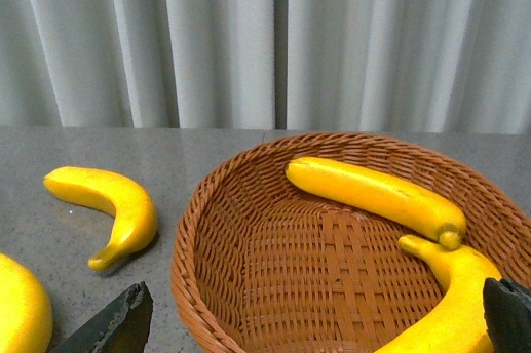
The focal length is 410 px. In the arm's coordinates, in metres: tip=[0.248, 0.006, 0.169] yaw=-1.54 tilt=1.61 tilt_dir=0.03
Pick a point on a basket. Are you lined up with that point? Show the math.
Basket: at (295, 283)
Spot straight below the gripper: below the image
Offset right in the image ≈ 0.008 m
Offset up in the image ≈ 0.180 m
Image right, in the arm's axes = (cos(yaw), sin(yaw)) = (cos(-1.54), sin(-1.54)) = (0.031, -1.000)
Image up, in the arm's axes = (-sin(yaw), cos(yaw)) = (1.000, 0.031)
Move = offset right * image right + offset up * image up = 0.008 * (0.031, -1.000) + 0.180 * (1.000, 0.031) = (0.180, -0.002) m
New position = tip + move = (0.248, 0.006) + (0.180, -0.002) = (0.428, 0.004) m
Length of the move = sqrt(0.180^2 + (-0.002)^2) = 0.180 m
Lined up (within 0.02 m)? 0.180 >= 0.02, so no
